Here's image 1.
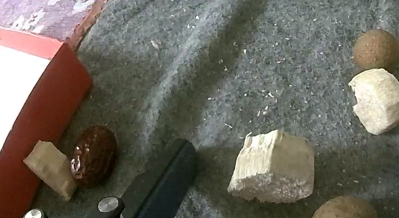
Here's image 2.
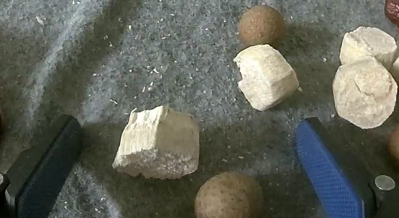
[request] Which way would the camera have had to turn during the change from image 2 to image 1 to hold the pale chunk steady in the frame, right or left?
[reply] Right.
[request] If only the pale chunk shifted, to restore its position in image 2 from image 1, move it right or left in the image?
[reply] Left.
